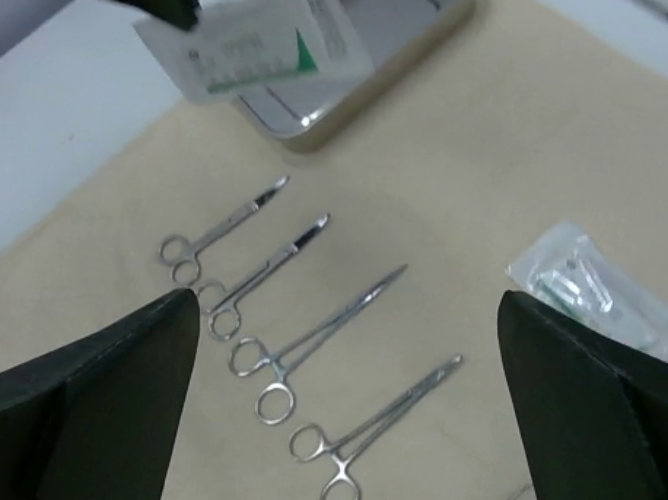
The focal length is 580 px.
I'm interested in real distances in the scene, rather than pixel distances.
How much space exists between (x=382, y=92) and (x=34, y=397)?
45.5 cm

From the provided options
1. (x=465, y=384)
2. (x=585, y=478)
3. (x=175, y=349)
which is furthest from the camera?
(x=465, y=384)

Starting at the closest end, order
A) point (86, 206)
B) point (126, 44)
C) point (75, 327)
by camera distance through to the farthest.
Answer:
point (75, 327) → point (86, 206) → point (126, 44)

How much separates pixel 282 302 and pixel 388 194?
122 mm

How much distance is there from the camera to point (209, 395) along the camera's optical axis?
0.45 meters

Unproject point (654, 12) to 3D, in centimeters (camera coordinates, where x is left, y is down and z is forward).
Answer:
(-26.4, -19.6, 45.4)

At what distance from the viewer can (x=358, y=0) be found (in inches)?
21.28

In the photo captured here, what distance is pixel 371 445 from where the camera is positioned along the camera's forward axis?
403 mm

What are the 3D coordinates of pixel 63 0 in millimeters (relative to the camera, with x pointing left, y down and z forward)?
(337, -310, 702)

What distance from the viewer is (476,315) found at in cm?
41.2

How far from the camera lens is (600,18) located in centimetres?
46.5

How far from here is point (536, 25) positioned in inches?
18.85

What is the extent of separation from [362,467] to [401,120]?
0.28 m

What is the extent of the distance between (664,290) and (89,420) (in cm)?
39.0

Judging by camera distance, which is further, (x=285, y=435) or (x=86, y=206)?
(x=86, y=206)

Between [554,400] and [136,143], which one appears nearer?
[554,400]

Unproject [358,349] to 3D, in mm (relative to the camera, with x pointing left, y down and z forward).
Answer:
(-18, 73, 429)

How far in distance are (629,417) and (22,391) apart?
0.08 m

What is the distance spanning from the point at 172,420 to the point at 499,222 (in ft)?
1.13

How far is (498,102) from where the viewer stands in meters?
0.47

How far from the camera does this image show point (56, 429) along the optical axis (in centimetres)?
8.2

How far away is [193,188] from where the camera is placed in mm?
523

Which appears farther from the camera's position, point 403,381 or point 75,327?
point 75,327
